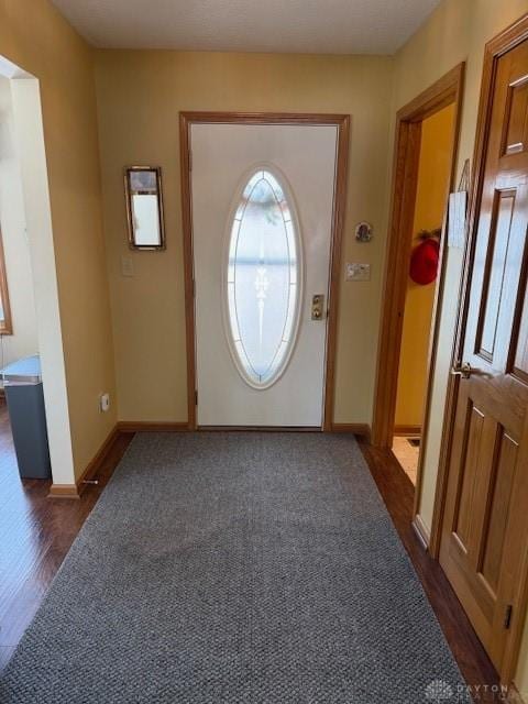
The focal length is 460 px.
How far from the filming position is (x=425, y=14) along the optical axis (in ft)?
7.38

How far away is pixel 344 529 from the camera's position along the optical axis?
2.33 metres

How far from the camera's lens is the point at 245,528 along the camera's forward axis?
233 cm

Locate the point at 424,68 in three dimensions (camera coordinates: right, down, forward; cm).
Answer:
(81, -143, 235)

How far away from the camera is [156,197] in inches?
118

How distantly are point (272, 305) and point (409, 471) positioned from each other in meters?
1.41

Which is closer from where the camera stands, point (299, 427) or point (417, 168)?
point (417, 168)

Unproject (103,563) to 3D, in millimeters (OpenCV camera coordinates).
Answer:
(-713, 944, 2072)

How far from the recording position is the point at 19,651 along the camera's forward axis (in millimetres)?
1645

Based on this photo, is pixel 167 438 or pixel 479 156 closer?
pixel 479 156

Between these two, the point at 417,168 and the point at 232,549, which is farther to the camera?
the point at 417,168

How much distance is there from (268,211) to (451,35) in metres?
1.38

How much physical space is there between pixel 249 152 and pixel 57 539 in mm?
2465

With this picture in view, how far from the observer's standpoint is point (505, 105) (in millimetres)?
1524

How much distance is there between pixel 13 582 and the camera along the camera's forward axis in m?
1.97

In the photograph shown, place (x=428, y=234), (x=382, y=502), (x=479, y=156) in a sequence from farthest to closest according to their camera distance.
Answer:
(x=428, y=234) → (x=382, y=502) → (x=479, y=156)

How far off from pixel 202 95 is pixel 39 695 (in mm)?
3037

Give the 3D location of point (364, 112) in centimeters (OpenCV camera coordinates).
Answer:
(63, -150, 292)

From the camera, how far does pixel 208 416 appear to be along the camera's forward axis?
3393 millimetres

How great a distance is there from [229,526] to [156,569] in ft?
1.41

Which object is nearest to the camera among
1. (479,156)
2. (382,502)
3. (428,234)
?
(479,156)

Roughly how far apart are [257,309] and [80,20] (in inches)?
73.3

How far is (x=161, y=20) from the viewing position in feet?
7.77
